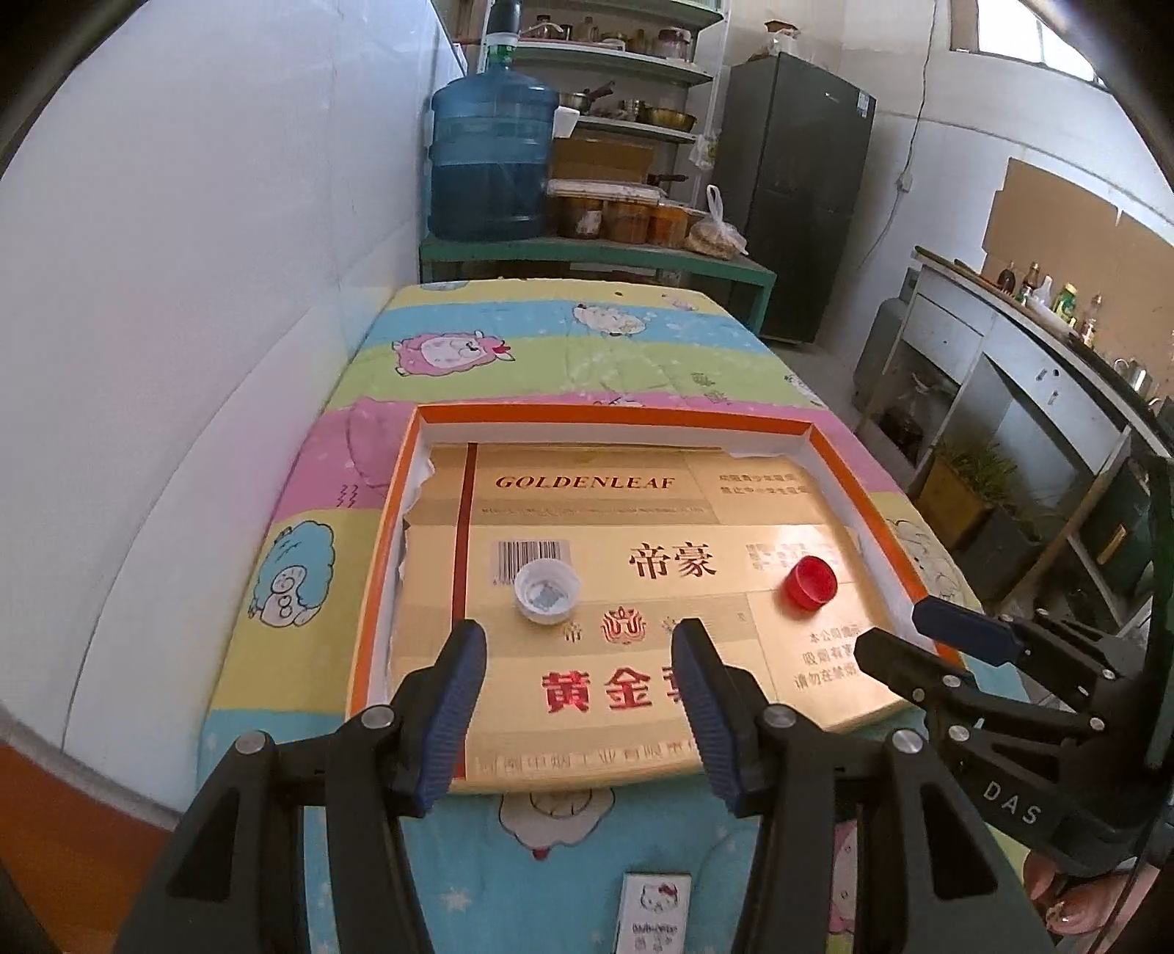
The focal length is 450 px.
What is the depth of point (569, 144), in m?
0.77
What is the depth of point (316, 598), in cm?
20.4
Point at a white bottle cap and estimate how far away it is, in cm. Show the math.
Pixel: (547, 591)
Opposite edges: (513, 591), (579, 591)
Size in pixels = 579 − 513 = 66 px
Actual size ≈ 3.1 cm
Distance from the camera = focal length × actual size ÷ size in pixels = 450 × 3.1 ÷ 66 = 21.1 cm
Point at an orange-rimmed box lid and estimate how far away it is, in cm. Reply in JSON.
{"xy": [830, 460], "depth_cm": 30.4}
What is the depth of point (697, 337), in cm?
51.1
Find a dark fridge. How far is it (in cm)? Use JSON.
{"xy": [795, 191], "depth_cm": 144.1}
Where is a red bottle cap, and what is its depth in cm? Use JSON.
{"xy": [809, 581], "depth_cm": 23.3}
